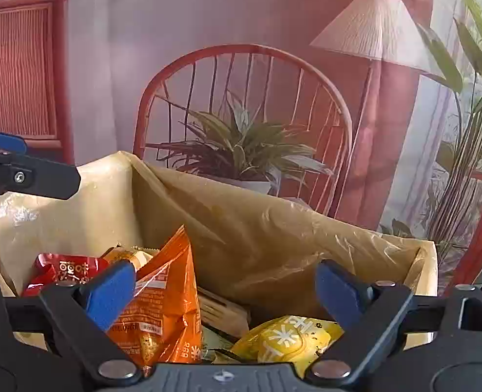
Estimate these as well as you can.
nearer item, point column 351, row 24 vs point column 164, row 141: Point column 351, row 24.
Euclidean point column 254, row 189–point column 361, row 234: 44.3 centimeters.
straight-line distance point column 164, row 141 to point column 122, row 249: 34.2 centimeters.
